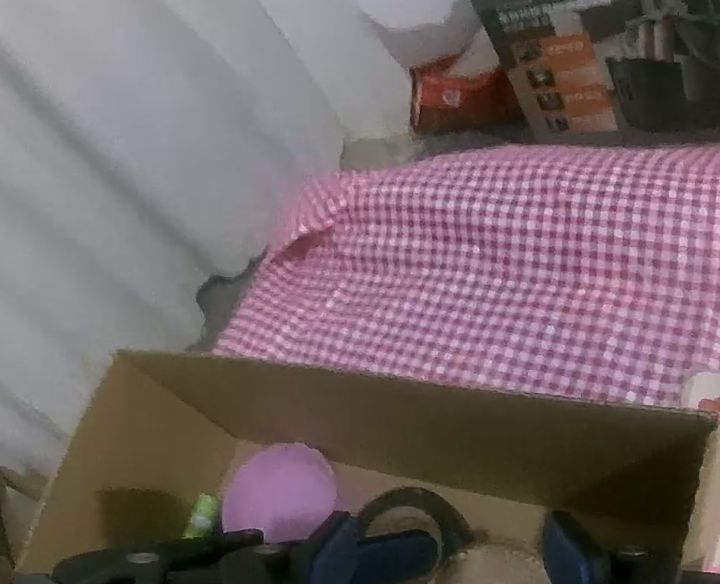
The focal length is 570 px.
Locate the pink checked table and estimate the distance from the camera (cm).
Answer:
(608,266), 29.5 cm

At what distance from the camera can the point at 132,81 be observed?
1.08m

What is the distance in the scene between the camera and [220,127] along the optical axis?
1.23m

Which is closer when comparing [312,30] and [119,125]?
[119,125]

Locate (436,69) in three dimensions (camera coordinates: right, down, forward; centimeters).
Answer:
(16.2, -53.1, 128.2)

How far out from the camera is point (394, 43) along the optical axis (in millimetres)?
1270

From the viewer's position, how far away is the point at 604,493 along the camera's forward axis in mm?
195

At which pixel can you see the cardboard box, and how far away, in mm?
[75, 479], 280 mm

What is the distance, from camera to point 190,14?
3.629 feet

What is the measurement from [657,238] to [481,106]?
38.31 inches

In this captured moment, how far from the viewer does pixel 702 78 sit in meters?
0.81

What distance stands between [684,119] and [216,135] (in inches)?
37.56

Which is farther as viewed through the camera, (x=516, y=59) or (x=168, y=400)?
(x=516, y=59)

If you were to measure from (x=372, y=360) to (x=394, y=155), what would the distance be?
42.18 inches

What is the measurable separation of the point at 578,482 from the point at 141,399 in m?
0.24

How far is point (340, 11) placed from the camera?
120.1 centimetres

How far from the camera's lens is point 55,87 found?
97.3 cm

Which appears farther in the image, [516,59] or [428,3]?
[428,3]

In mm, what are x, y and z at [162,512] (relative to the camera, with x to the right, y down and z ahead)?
(-126, 129, 321)
